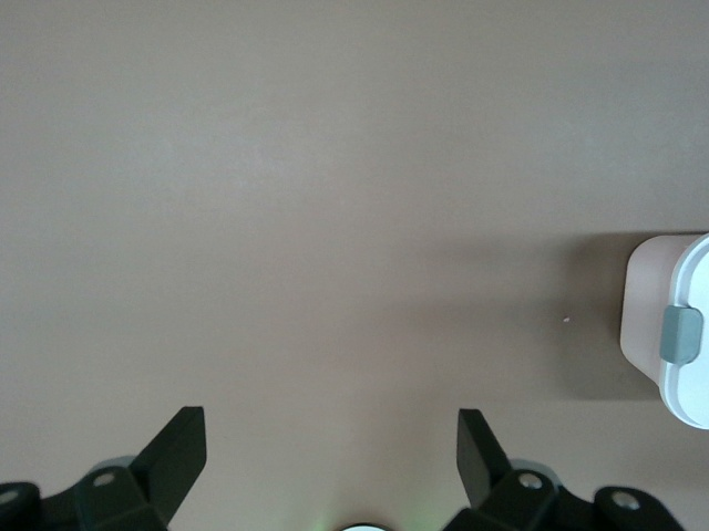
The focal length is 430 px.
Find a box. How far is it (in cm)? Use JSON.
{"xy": [647, 314], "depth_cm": 54.6}
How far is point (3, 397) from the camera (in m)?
0.68
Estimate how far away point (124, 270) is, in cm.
63.9
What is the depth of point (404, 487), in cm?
69.2
